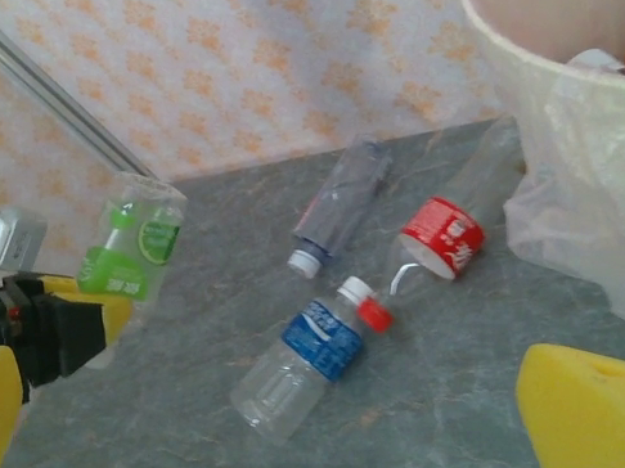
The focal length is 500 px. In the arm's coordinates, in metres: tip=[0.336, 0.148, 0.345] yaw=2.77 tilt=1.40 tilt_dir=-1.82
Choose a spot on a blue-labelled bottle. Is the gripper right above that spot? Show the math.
Blue-labelled bottle: at (313, 351)
Going straight down, the gripper lands: below the picture
Offset right in the picture: about -0.138 m
Offset up in the picture: about 0.200 m
Picture right, in the arm's axes = (cos(yaw), sin(yaw)) = (cos(2.77), sin(2.77)) = (-0.932, 0.363)
Picture up, in the arm's axes = (-sin(yaw), cos(yaw)) = (-0.363, -0.932)
Move = offset right * picture right + offset up * picture up = -0.138 * (-0.932, 0.363) + 0.200 * (-0.363, -0.932) = (0.056, -0.236) m
Target = tip + move = (0.336, 0.148) + (0.056, -0.236) = (0.392, -0.088) m
Length of the move = sqrt(0.056^2 + (-0.236)^2) = 0.243 m
Lined up (within 0.02 m)? 0.243 >= 0.02, so no
